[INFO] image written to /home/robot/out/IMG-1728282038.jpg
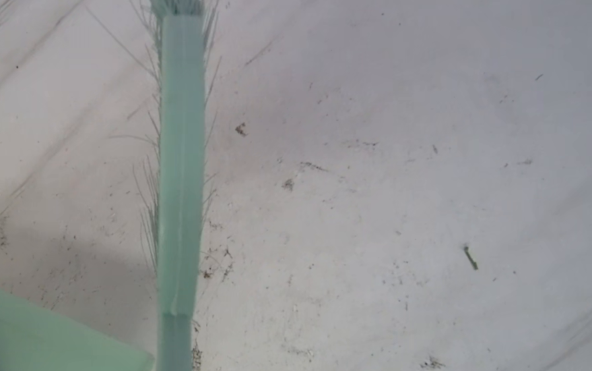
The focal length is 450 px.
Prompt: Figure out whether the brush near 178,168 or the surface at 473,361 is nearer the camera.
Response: brush near 178,168

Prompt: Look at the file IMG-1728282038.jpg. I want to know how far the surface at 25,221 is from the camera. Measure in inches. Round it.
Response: 13

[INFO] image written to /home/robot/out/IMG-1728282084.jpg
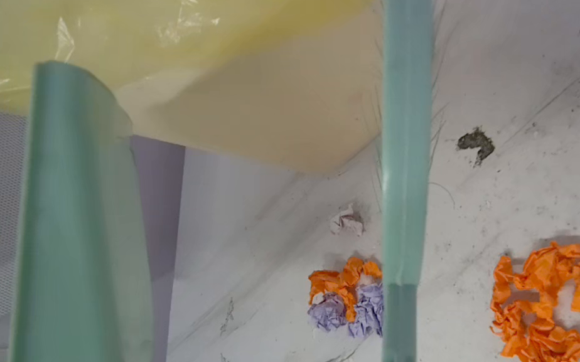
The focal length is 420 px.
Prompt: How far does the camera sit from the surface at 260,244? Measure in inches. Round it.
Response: 20

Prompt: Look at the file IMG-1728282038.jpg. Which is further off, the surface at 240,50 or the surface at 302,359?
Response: surface at 240,50

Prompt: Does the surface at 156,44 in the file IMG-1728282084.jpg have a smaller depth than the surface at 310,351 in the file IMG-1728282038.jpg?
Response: yep

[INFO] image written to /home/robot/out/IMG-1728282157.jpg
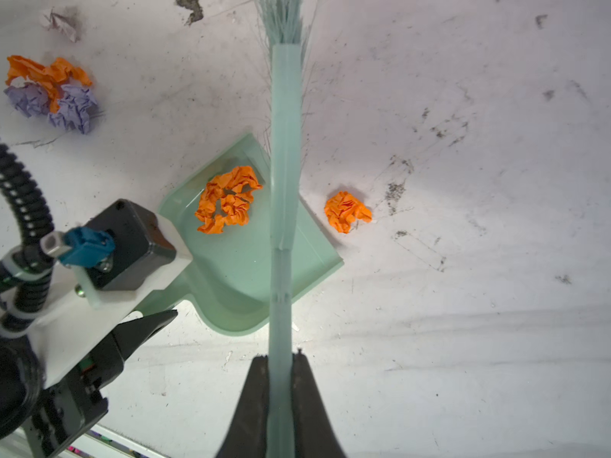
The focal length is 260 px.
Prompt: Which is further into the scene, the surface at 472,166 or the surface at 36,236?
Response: surface at 472,166

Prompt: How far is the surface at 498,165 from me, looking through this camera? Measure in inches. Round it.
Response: 9

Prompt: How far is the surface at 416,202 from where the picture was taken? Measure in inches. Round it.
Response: 10

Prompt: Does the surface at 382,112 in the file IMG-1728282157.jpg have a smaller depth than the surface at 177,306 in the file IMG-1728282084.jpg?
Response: yep

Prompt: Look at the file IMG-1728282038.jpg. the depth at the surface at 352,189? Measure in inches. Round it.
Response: 14

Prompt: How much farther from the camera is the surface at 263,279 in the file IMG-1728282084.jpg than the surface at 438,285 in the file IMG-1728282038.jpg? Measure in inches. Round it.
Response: 6

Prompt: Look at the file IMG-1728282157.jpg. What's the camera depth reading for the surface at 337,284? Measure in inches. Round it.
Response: 10

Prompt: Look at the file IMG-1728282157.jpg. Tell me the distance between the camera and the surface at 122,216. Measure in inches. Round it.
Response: 4

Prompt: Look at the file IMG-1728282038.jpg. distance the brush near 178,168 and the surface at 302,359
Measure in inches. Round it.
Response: 10

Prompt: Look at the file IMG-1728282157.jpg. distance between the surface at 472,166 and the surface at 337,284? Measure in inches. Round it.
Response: 6

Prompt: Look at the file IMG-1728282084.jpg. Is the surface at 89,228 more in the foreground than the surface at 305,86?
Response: yep

